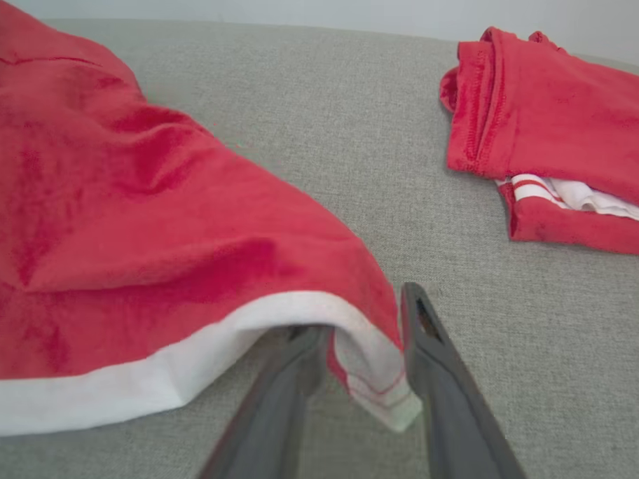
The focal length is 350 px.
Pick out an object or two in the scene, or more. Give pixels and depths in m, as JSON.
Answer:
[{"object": "folded red garment", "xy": [595, 144], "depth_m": 0.177}]

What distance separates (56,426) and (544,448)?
7.14 inches

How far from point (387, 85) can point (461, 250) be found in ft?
0.495

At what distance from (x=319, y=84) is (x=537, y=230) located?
182mm

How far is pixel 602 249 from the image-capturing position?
16.1cm

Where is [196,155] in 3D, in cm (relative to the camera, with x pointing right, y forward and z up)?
(-5.3, 15.9, 3.6)

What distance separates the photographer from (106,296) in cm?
13.9

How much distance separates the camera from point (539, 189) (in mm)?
163

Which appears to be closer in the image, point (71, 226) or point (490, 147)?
point (71, 226)

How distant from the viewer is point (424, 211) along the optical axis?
181mm

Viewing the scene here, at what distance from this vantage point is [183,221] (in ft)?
0.479

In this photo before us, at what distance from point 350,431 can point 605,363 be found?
0.381 ft

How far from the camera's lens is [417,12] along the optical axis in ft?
1.562

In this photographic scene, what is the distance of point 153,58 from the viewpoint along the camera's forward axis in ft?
0.955

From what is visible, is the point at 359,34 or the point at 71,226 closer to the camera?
the point at 71,226

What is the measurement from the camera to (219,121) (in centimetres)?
23.1

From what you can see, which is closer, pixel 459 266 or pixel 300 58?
pixel 459 266

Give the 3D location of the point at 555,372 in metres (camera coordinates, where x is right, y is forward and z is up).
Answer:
(0.102, 0.135, -0.058)
